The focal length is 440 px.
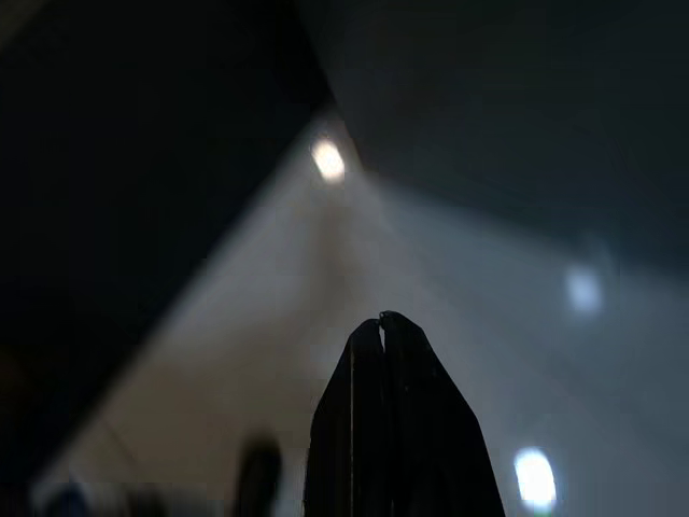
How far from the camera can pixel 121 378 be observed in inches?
33.07

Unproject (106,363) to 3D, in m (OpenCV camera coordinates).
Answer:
(-0.473, 0.218, 0.854)

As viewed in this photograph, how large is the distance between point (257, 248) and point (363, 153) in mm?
284

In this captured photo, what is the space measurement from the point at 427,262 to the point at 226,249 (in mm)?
392

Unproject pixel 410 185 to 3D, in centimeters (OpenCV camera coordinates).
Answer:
(11.3, -11.5, 73.6)

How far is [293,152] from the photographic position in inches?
34.79

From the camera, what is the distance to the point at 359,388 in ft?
0.263

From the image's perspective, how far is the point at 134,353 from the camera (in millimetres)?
846

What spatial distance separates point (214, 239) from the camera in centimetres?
85.9

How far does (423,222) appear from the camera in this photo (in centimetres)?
83.4

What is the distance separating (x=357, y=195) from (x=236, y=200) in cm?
24.8

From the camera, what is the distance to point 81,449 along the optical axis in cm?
82.2

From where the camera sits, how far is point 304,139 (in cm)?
88.7

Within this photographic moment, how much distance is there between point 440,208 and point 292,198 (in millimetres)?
286

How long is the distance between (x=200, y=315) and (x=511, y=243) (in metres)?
0.603

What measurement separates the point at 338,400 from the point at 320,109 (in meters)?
0.881

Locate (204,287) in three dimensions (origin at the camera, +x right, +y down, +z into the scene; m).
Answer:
(-0.273, 0.065, 0.840)

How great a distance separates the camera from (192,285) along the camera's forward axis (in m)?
0.849
